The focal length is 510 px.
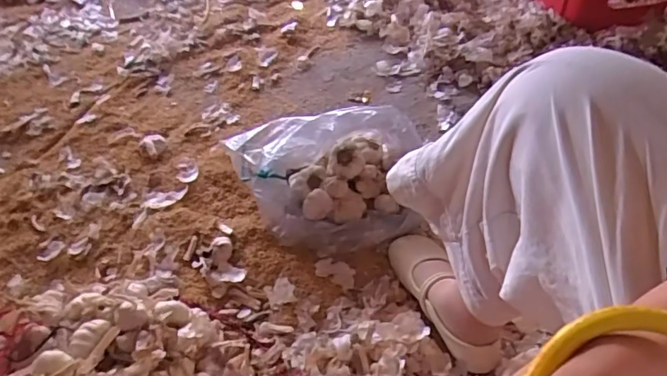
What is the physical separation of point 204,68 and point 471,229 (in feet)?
3.021

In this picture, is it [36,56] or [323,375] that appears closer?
[323,375]

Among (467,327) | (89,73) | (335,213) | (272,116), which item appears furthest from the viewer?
(89,73)

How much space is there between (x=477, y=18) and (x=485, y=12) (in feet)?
0.265

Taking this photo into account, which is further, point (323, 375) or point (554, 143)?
point (323, 375)

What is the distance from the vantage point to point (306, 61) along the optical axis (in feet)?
4.120

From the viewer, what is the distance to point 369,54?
124.4cm

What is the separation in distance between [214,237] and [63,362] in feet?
1.008

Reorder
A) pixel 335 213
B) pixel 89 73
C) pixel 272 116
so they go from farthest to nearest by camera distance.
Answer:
pixel 89 73 > pixel 272 116 > pixel 335 213

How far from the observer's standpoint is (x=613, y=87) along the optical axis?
36.8 cm

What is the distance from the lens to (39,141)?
111.1 cm

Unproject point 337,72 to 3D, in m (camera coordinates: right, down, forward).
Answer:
(0.009, -0.278, 1.232)

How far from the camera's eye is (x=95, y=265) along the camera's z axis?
35.48 inches

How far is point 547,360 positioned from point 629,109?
23.0cm

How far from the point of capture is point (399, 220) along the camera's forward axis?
0.883m

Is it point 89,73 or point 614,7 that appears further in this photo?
point 89,73

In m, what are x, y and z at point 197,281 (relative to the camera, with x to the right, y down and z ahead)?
(-0.223, 0.154, 0.840)

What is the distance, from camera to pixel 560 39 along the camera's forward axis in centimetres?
108.0

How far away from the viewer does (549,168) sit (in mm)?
386

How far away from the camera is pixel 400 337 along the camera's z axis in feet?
2.413

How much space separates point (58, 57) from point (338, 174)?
88.3 cm

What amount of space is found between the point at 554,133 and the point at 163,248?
0.688 m

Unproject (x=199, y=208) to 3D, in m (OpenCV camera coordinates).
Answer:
(-0.247, 0.037, 0.945)
